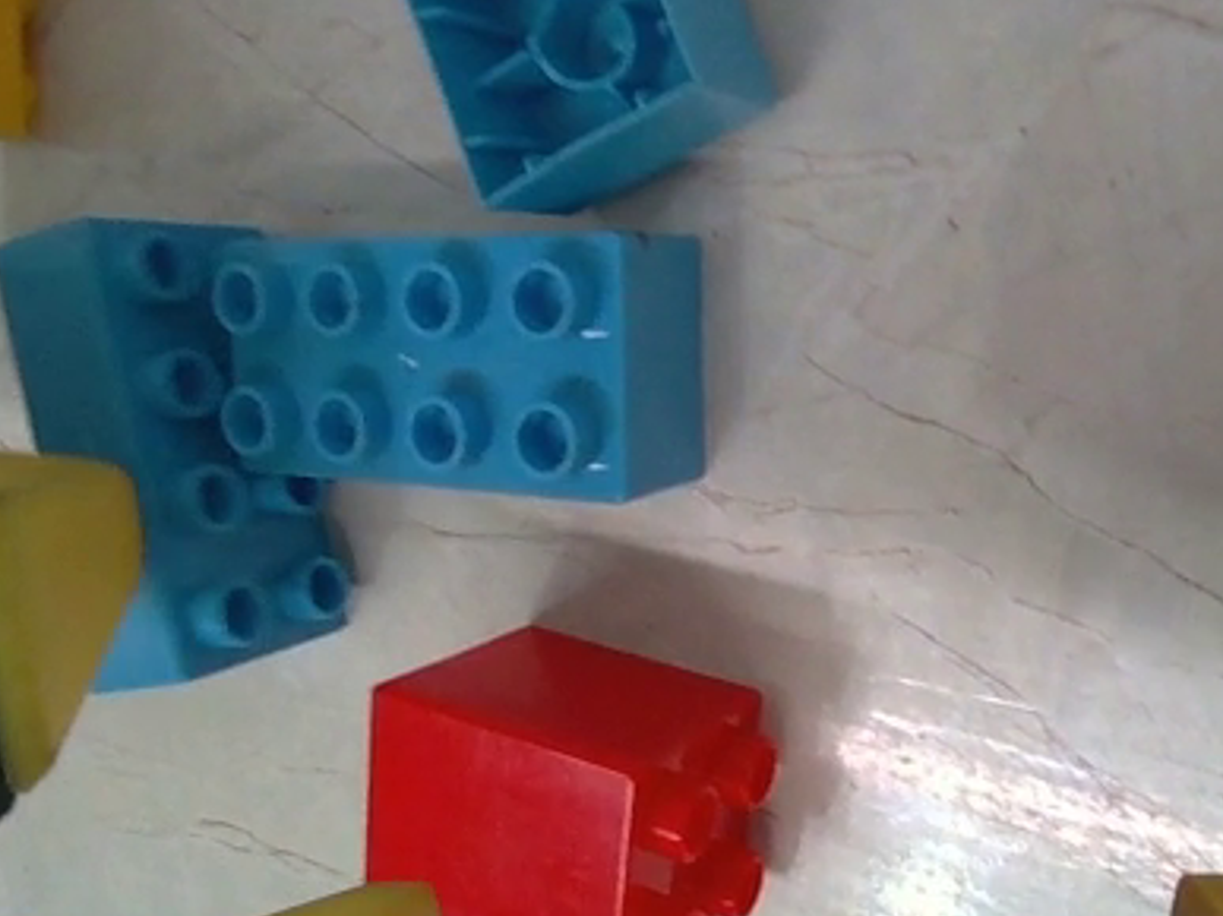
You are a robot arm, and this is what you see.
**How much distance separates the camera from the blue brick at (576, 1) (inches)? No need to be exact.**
Depth: 6 inches.

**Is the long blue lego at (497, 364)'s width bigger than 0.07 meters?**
No.

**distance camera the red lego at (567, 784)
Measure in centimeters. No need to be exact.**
Somewhere near 14 centimeters.

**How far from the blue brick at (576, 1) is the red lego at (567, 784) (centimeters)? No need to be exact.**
About 9 centimeters.

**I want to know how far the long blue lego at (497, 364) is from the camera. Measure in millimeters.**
I'd say 150 millimeters.

